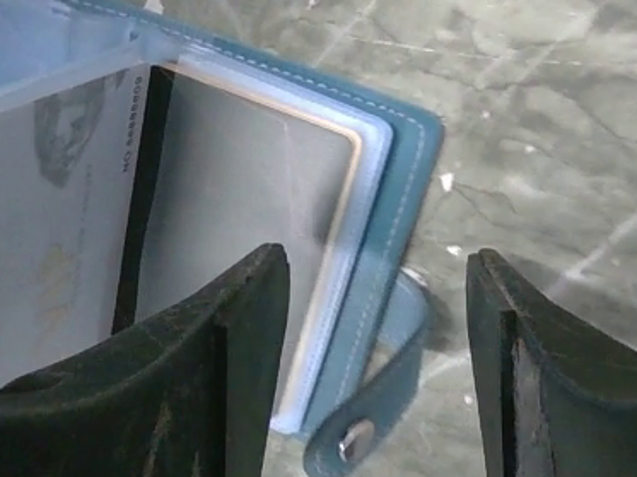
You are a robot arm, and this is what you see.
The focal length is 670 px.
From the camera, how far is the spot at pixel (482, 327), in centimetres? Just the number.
12.1
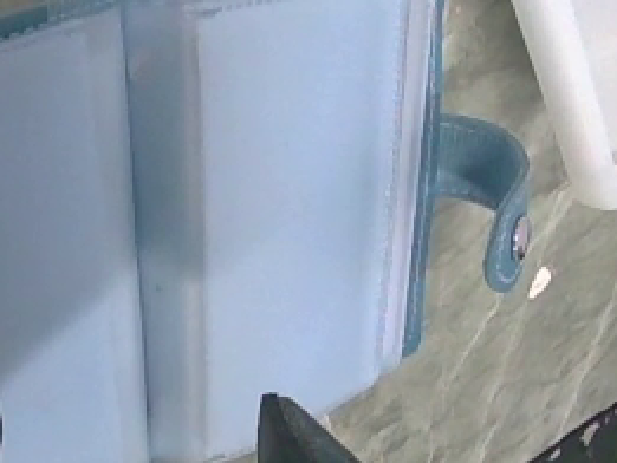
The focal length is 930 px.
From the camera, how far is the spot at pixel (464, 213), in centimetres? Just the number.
25.1
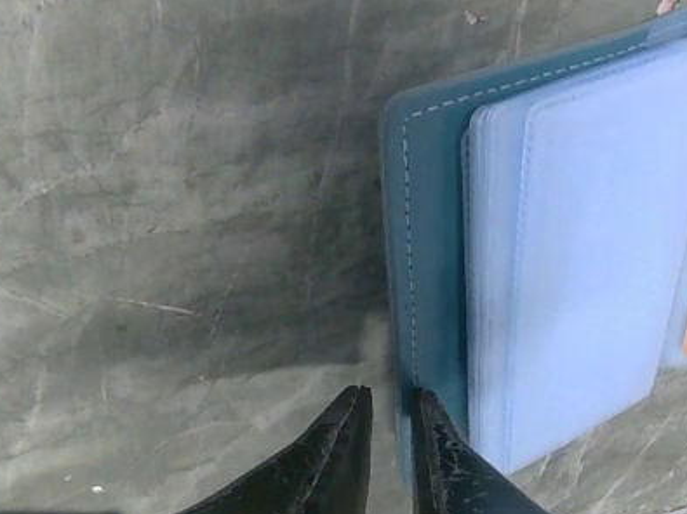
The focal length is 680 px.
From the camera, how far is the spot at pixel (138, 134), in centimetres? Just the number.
12.0
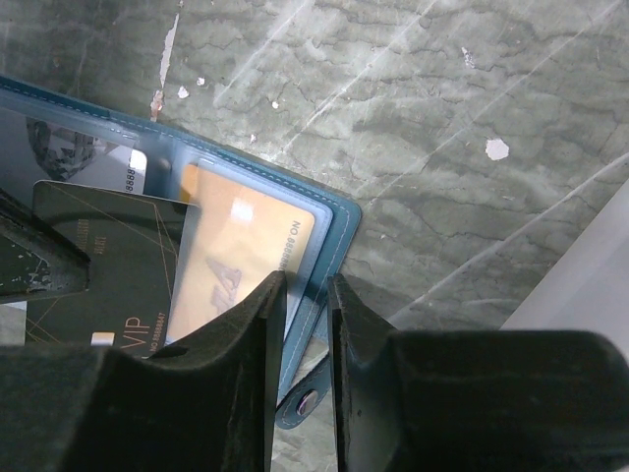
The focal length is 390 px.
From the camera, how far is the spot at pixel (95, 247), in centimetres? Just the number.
14.5
